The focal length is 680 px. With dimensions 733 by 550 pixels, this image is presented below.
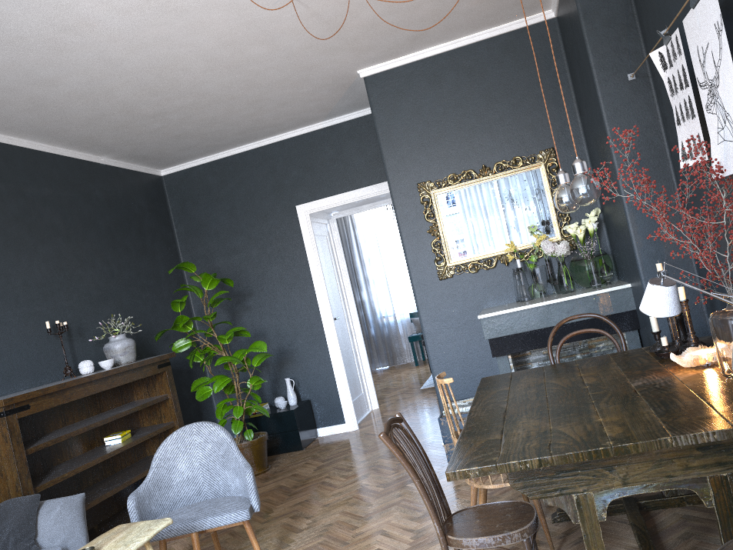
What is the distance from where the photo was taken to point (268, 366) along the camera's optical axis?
687 cm

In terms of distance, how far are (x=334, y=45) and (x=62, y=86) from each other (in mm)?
1794

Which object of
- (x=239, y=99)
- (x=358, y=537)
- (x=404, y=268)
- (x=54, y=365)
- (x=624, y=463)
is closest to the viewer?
(x=624, y=463)

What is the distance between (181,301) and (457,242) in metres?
2.44

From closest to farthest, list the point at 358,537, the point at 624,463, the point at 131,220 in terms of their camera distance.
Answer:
1. the point at 624,463
2. the point at 358,537
3. the point at 131,220

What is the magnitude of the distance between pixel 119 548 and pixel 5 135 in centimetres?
353

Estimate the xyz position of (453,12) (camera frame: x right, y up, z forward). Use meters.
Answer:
(0.58, 1.76, 4.63)

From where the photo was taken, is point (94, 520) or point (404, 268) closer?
point (94, 520)

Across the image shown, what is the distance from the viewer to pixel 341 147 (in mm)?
6624

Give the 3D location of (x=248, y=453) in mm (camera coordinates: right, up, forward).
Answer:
(-981, -1487, 5644)

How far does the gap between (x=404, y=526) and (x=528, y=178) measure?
107 inches

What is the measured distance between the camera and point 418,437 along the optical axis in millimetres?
5756

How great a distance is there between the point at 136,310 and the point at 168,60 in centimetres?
257

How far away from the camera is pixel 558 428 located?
225 cm

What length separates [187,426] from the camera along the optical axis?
12.1 feet

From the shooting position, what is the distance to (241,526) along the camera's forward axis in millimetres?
4376

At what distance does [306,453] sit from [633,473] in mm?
4371

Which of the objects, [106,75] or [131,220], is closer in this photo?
[106,75]

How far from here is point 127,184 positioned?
6.41m

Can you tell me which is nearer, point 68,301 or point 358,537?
point 358,537

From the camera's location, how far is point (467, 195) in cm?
521

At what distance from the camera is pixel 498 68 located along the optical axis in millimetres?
5152

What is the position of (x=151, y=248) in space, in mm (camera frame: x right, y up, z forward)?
(-2073, 252, 6563)
